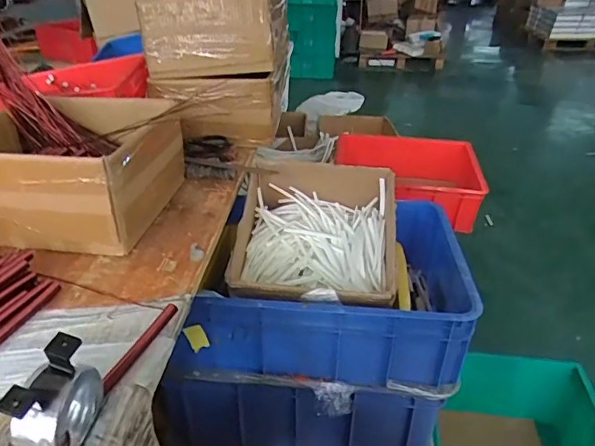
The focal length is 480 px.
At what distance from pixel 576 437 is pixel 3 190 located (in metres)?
1.679

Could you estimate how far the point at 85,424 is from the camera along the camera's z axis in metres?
0.360

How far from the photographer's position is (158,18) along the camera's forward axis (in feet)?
3.519

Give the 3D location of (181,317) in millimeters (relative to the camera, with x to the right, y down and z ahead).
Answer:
(-166, 134, 679)

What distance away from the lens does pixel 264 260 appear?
106.8 centimetres

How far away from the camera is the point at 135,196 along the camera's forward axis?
2.599ft

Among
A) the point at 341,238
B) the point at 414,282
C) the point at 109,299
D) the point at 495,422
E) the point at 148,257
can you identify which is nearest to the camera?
the point at 109,299

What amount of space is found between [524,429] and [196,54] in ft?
4.873

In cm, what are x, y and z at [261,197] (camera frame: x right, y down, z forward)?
(-8.8, -6.2, 115.8)

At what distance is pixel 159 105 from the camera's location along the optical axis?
3.207ft

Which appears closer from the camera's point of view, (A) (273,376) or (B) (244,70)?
(A) (273,376)

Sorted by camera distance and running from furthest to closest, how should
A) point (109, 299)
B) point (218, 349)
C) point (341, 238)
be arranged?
point (341, 238) → point (218, 349) → point (109, 299)

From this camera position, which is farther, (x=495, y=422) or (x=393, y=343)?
(x=495, y=422)

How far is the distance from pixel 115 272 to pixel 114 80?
69.1cm

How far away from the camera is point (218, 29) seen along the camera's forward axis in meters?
1.083

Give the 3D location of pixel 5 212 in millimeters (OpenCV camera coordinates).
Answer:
(-480, -17, 771)

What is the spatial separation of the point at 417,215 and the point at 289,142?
0.936 meters

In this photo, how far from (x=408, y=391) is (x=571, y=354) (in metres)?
1.290

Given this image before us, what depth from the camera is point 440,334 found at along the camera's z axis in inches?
33.37

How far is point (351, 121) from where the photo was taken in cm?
240.8

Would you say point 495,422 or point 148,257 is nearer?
point 148,257

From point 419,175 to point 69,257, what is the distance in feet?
4.068

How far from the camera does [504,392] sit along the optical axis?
150.5cm
